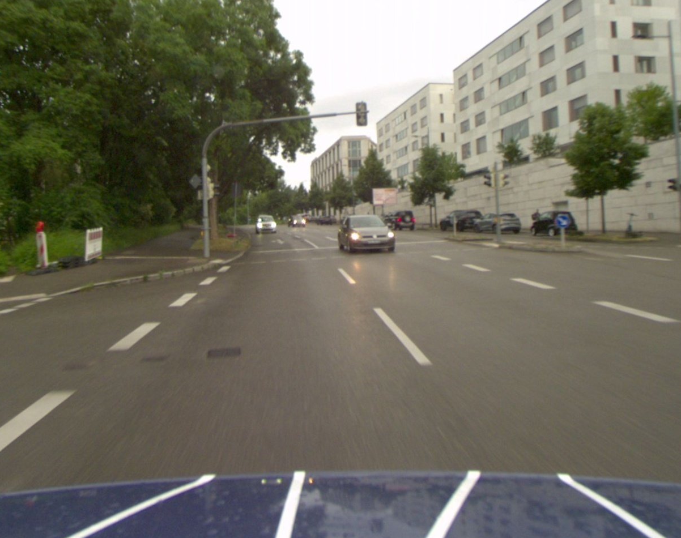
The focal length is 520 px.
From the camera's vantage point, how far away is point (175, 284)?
13.3 metres

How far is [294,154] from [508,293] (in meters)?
25.5

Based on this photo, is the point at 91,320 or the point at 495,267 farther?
the point at 495,267

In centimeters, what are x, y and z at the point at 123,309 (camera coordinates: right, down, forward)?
(-416, 75, 957)

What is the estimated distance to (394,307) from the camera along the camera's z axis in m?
8.83

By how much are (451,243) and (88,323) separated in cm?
1743

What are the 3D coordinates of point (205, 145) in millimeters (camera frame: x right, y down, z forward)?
(-6390, -5766, 23175)

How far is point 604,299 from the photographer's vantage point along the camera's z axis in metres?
9.04

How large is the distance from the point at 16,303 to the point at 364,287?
7908 millimetres

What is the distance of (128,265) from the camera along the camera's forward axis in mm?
16886

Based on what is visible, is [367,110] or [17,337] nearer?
[17,337]

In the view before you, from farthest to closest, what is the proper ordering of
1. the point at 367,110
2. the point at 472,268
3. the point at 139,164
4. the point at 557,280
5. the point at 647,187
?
the point at 647,187 > the point at 139,164 > the point at 367,110 > the point at 472,268 > the point at 557,280

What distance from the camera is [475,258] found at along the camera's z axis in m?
16.5

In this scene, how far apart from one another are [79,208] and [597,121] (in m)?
25.0

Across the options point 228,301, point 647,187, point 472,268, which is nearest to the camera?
point 228,301

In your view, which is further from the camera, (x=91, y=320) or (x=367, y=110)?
(x=367, y=110)

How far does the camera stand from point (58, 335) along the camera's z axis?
7610 millimetres

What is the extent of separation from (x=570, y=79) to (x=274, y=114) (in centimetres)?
3061

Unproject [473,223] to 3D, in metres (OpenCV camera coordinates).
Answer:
(10.23, -3.71, 41.54)

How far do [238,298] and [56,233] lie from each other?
11031 mm

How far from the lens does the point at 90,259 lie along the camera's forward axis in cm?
1621

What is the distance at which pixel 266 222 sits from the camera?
44.1 metres

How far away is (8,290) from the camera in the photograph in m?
13.0
